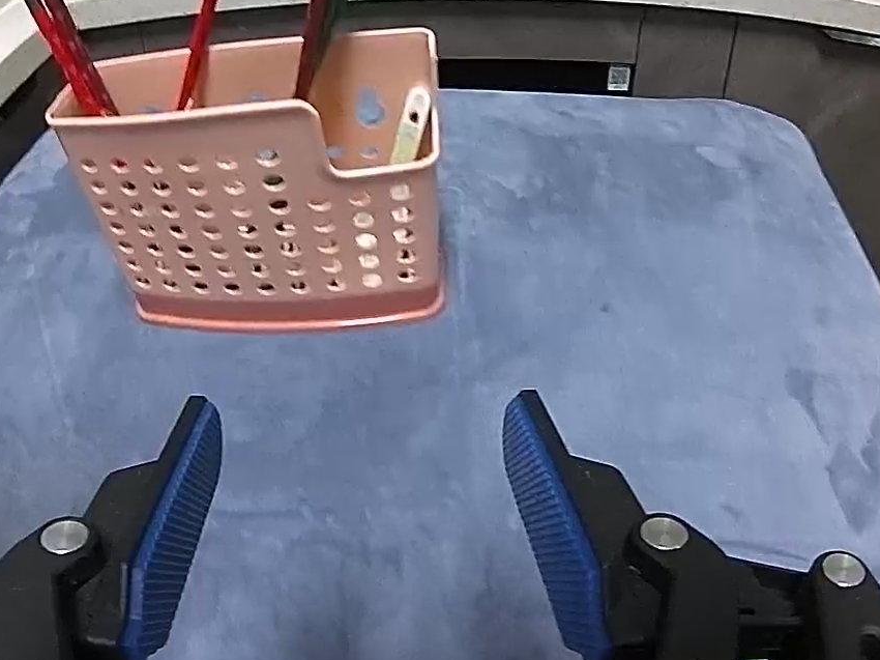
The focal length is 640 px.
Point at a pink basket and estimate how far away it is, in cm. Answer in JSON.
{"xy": [245, 212], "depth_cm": 30.4}
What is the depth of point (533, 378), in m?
0.319
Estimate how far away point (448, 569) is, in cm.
25.3
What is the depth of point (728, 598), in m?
0.060
